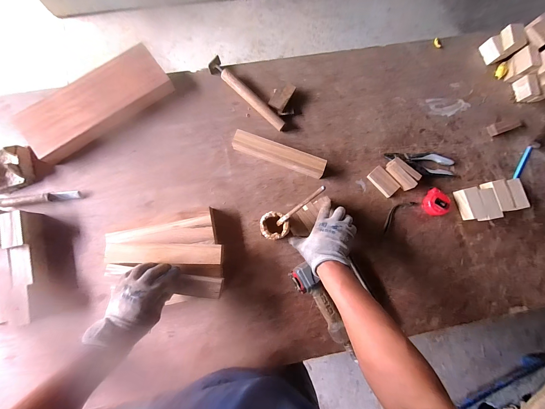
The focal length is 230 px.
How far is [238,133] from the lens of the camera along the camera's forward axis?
60.2cm

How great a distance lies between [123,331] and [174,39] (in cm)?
171.8

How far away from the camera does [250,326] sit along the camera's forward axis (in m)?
0.57

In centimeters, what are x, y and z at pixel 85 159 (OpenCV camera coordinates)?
(-50.2, -12.1, 62.3)

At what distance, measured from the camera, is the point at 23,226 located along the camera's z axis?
0.54m

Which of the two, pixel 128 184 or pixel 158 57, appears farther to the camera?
pixel 158 57

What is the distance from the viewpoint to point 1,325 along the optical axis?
0.51 meters

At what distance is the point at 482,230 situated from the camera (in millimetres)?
641

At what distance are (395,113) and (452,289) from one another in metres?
0.50

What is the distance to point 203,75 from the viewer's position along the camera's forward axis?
64.2 cm

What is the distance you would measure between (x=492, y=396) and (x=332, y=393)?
764 mm

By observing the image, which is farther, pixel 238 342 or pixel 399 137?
pixel 399 137

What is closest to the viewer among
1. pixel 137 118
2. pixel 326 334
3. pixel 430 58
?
pixel 326 334

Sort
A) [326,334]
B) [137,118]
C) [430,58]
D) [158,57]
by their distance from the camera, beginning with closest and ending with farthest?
[326,334] < [137,118] < [430,58] < [158,57]

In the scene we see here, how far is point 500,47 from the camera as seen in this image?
0.68m

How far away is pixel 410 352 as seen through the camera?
1.102 ft

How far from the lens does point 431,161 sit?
65.4 centimetres

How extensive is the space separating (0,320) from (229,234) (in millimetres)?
527

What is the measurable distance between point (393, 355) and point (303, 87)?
0.65 m

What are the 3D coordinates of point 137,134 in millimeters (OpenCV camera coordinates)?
(-367, -191, 634)

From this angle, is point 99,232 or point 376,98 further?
point 376,98

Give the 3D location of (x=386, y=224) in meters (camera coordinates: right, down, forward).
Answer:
(0.312, 0.056, 0.633)

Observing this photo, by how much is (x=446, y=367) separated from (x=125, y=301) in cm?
159.8
